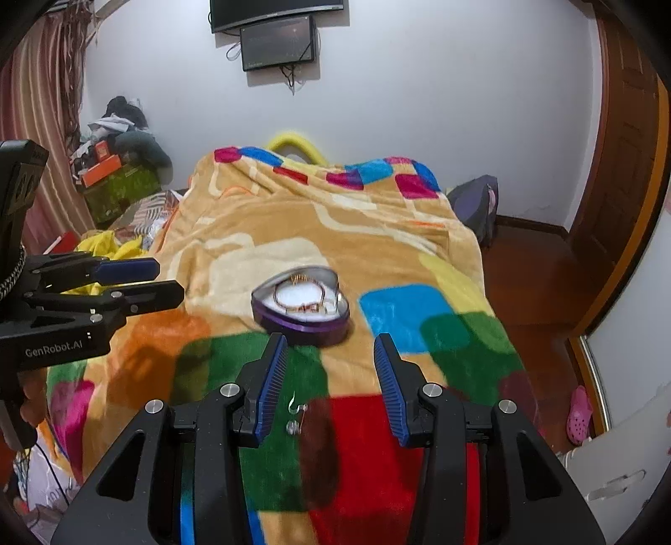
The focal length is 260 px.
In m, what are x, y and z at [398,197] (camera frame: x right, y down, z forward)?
(0.194, -0.216, 0.662)

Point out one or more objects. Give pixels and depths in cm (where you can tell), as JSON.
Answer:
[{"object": "mounted screen", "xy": [277, 42]}, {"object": "earring hook", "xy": [293, 404], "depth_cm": 19.9}, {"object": "bracelet", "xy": [300, 294]}, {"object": "blanket", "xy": [335, 235], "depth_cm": 39.5}]

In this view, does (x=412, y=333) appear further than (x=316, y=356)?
Yes

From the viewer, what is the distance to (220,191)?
0.633 meters

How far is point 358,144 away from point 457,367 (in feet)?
4.523

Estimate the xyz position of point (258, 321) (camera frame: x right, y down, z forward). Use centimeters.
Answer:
(-7.1, 4.6, 26.2)

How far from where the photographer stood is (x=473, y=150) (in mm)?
1210

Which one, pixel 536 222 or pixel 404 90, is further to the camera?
pixel 536 222

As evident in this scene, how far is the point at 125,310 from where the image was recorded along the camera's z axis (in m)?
0.109

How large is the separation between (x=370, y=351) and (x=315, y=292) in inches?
3.62

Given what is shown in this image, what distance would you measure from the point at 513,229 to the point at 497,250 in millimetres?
408

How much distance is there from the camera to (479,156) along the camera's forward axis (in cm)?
122.3

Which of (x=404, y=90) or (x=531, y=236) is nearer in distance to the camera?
(x=404, y=90)

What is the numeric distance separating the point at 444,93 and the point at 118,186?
6.503 feet

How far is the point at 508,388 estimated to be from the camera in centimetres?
19.6

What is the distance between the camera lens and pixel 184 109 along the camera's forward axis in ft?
3.972

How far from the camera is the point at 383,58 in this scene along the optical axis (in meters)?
0.958

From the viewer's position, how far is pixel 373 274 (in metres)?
0.328
